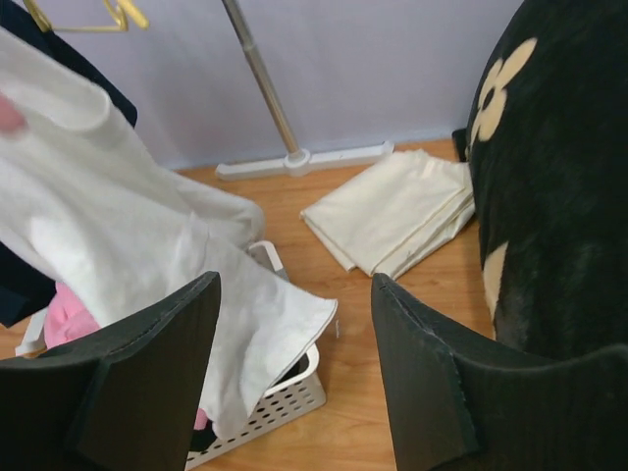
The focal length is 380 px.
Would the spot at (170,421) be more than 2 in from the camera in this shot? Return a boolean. True
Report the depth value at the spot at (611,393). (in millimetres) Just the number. 36
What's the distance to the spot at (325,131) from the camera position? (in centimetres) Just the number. 79.8
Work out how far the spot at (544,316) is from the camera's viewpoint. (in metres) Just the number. 0.216
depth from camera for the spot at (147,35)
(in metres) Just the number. 0.738
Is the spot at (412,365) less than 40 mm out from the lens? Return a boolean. False
